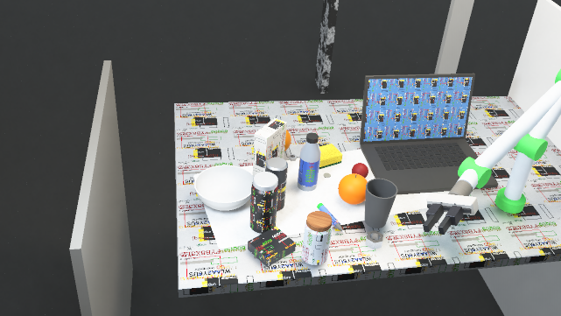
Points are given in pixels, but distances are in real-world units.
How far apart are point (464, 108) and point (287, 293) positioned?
95.3 cm

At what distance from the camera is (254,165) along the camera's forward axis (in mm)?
1482

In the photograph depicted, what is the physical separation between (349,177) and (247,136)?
0.383 m

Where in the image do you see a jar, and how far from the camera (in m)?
[317,238], 1.283 m

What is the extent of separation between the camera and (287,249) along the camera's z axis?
52.93 inches

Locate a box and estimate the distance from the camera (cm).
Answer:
(271,246), 134.3 cm

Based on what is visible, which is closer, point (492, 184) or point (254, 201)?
point (254, 201)

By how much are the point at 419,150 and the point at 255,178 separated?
1.939 feet

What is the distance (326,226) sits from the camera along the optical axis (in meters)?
1.272

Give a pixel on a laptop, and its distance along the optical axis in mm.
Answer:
(417, 129), 1737 mm

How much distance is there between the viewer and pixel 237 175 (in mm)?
1530

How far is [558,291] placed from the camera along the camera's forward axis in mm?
1833

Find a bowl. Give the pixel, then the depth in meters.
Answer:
(224,186), 1.531 meters

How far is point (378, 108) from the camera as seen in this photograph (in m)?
1.684

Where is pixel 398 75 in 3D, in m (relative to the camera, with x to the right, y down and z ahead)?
(0.335, -0.233, 1.655)

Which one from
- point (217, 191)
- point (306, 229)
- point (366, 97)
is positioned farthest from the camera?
point (366, 97)

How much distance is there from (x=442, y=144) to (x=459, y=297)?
774 mm

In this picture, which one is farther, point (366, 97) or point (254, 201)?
point (366, 97)

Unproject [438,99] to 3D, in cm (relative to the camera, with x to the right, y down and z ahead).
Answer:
(46.2, -17.2, 170.7)

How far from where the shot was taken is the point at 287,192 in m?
1.543

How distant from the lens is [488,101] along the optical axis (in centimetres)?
201.1
